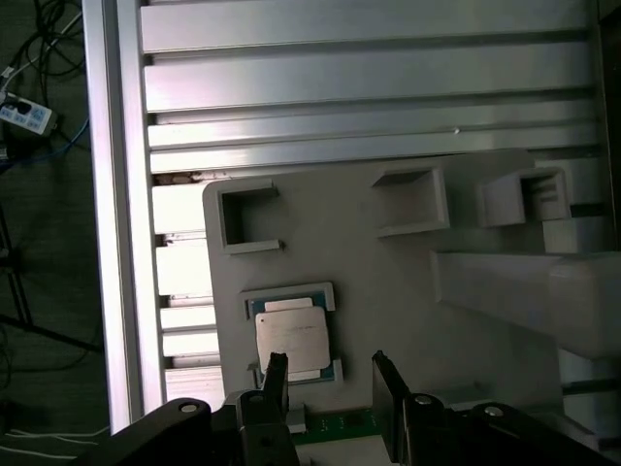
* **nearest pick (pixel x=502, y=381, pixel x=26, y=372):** pixel x=502, y=381
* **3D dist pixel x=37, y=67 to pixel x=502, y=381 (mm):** 1359
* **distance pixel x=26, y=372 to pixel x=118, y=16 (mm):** 1178
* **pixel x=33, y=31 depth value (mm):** 1086
